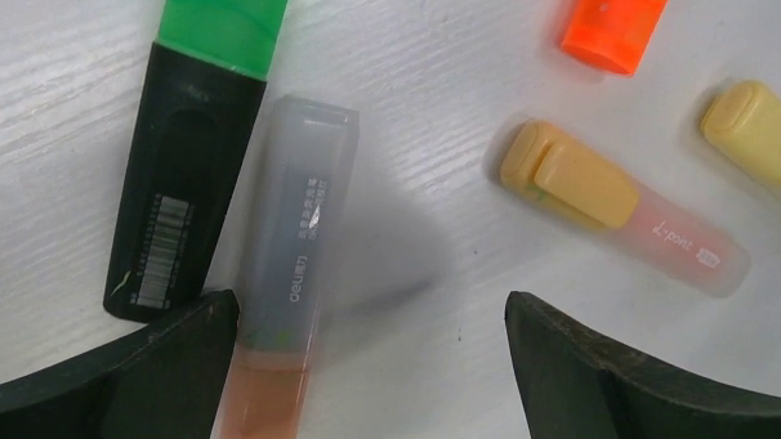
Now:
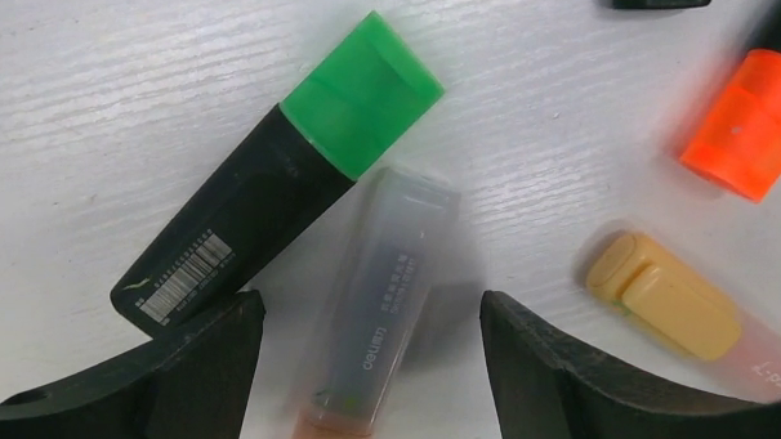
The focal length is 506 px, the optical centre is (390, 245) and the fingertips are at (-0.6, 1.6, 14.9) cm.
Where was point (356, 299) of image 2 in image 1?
[273, 231]
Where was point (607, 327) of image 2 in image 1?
[526, 220]
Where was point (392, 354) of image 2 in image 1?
[317, 280]
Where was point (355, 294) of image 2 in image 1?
[271, 226]
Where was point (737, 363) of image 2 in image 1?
[640, 227]
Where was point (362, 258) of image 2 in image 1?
[273, 190]
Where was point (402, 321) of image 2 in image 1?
[321, 243]
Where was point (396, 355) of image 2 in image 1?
[322, 283]
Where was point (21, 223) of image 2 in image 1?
out of view
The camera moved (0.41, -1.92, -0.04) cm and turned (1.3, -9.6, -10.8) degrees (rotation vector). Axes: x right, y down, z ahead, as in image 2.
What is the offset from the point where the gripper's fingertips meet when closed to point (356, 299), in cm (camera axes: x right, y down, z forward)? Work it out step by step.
Same point in image 1: (273, 231)
Lens distortion: small
Without the rotation = (273, 231) rotated by (-1.3, 9.6, 10.8) degrees = (363, 229)
Disparity in y = 229 − 299 = -70 px
Pixels from centre = 229 − 245 = -16 px
Depth = (focal length × move down − pixels from centre × move ahead) ÷ disparity = (506 × (-1.92) − (-16) × (-0.04)) ÷ (-70) = (-971.52 − 0.64) ÷ (-70) = -972.16 ÷ (-70) = 13.9 cm
Right of the camera = (x − centre x) × depth ÷ focal length = (356 − 390) × 13.9 ÷ 506 = -0.9 cm
Down from the camera = (y − centre y) × depth ÷ focal length = (299 − 245) × 13.9 ÷ 506 = 1.5 cm
Offset = (right, down, depth) − fingertips = (-0.9, 1.5, 13.9) − (-0.6, 1.6, 14.9) = (-0.3, -0.1, -1.0) cm
Between the fingers? yes
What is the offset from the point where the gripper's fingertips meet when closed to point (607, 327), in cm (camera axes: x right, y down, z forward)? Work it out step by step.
Same point in image 1: (526, 220)
Lens distortion: small
Without the rotation = (526, 220) rotated by (-1.3, 9.6, 10.8) degrees = (623, 266)
Disparity in y = 266 − 327 = -61 px
Pixels from centre = 266 − 245 = 21 px
Depth = (focal length × move down − pixels from centre × move ahead) ÷ disparity = (506 × (-1.92) − 21 × (-0.04)) ÷ (-61) = (-971.52 − (-0.84)) ÷ (-61) = -970.68 ÷ (-61) = 15.9 cm
Right of the camera = (x − centre x) × depth ÷ focal length = (607 − 390) × 15.9 ÷ 506 = 6.8 cm
Down from the camera = (y − centre y) × depth ÷ focal length = (327 − 245) × 15.9 ÷ 506 = 2.6 cm
Offset = (right, down, depth) − fingertips = (6.8, 2.6, 15.9) − (-0.6, 1.6, 14.9) = (7.4, 1.0, 1.0) cm
Between the fingers? no
